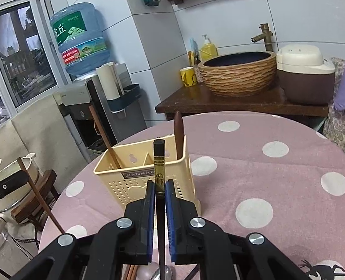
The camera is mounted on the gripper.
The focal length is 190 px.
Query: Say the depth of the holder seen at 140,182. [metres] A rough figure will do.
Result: It's 0.27 metres away.
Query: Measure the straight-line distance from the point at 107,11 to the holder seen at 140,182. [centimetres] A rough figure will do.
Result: That's roughly 97 centimetres.
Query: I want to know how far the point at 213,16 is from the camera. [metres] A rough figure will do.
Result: 0.93 metres.
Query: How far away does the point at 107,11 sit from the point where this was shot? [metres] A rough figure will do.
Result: The point at 107,11 sits about 0.80 metres away.
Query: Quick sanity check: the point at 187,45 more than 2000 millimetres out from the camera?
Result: No.
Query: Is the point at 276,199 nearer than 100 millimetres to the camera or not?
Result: No.
